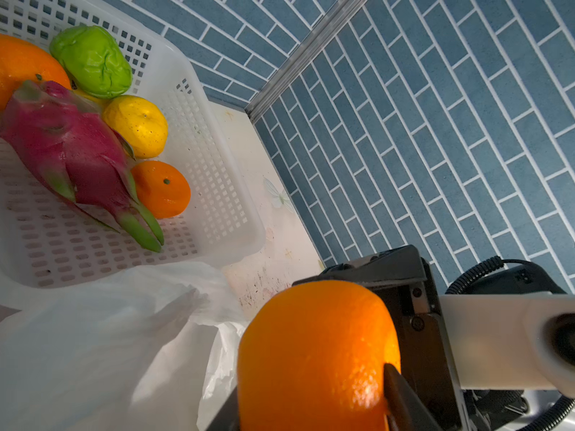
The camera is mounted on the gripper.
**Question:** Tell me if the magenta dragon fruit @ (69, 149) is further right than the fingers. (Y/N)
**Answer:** N.

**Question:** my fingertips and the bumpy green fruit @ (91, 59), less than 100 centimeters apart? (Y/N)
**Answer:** Y.

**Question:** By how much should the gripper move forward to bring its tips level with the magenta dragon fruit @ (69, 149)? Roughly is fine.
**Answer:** 18 centimeters ahead.

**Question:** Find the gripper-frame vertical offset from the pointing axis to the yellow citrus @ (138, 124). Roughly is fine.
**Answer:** Move 7 centimeters up.

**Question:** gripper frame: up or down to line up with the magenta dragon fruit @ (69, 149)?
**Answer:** Move the gripper up.

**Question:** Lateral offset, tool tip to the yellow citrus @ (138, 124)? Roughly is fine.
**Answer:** Looks like 23 centimeters to the left.

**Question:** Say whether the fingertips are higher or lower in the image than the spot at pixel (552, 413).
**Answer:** In the image, the fingertips appear higher than the spot at pixel (552, 413).

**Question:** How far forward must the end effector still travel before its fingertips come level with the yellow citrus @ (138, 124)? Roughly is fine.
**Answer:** Close to 28 centimeters.

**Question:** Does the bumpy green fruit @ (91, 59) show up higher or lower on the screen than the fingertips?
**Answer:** The bumpy green fruit @ (91, 59) is higher in the shot.

